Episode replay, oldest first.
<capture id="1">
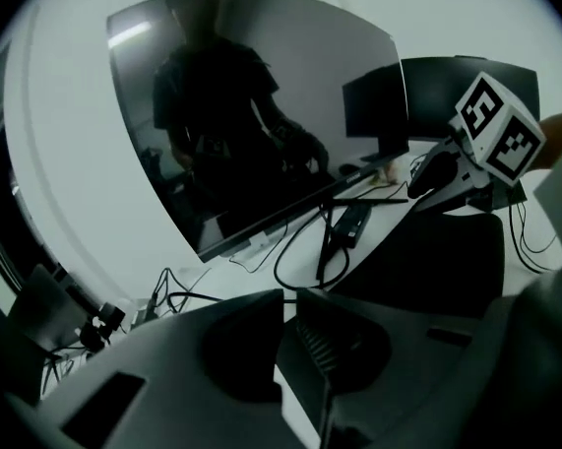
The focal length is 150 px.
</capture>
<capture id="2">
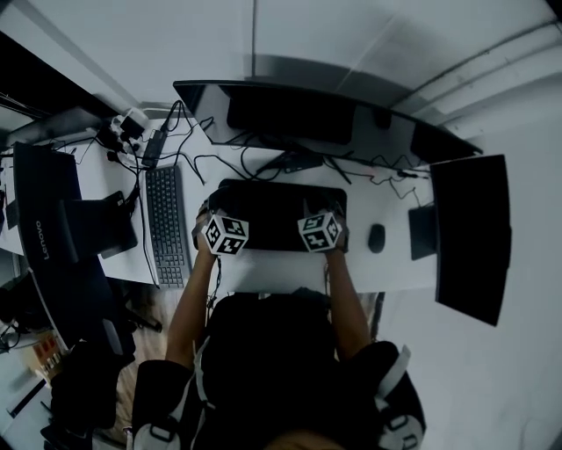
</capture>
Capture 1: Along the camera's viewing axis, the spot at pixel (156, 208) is 31 centimeters out.
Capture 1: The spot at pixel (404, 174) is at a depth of 38 centimeters.
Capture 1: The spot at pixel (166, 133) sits 13 centimeters from the camera.
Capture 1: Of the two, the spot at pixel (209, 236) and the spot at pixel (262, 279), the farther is the spot at pixel (262, 279).
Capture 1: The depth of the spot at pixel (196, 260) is 39 centimeters.
